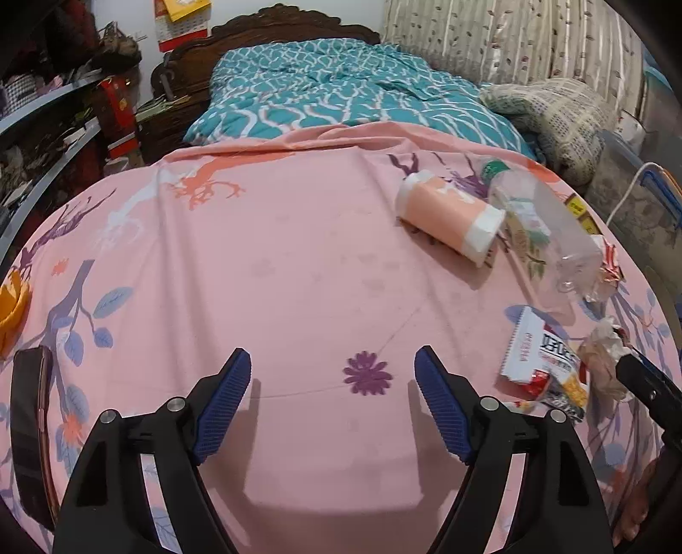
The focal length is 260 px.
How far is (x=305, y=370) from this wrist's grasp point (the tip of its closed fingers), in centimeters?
2.1

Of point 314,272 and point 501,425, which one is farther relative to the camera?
point 314,272

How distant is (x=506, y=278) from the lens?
0.188 m

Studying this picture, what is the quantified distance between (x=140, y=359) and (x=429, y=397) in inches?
6.65

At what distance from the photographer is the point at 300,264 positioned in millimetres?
188

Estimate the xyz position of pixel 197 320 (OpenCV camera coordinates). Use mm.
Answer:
(-89, 22, 153)

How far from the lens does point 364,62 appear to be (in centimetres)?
120.9

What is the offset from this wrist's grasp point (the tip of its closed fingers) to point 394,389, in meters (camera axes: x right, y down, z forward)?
(0.032, 0.021, 0.002)

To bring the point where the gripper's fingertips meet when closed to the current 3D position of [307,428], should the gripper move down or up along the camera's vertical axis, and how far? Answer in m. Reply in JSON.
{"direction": "down", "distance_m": 0.036}

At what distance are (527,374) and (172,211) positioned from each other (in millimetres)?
335

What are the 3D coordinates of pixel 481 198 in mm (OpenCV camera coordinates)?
(181, -109, 275)

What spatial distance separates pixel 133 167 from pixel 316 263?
184.9 cm

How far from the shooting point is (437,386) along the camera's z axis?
89 mm

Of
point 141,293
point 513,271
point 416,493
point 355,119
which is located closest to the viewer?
point 416,493

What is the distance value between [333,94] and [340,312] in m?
0.803

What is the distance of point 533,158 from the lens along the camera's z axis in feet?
1.708

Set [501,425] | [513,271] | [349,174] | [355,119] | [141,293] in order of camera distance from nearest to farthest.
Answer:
[501,425] < [141,293] < [513,271] < [349,174] < [355,119]

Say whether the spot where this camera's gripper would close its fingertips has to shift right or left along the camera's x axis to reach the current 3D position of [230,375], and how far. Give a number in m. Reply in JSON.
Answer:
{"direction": "left", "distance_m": 0.041}

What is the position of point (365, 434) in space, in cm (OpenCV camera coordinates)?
(1.6, 7.5, 11.7)

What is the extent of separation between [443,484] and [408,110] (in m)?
0.670

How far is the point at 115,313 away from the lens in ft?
0.495

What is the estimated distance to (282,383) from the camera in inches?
5.21

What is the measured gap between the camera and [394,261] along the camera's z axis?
19.2 cm

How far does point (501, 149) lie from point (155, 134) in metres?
1.775

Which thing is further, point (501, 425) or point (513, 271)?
point (513, 271)

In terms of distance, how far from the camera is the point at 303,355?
0.143 m

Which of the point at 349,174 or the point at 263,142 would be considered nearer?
the point at 349,174
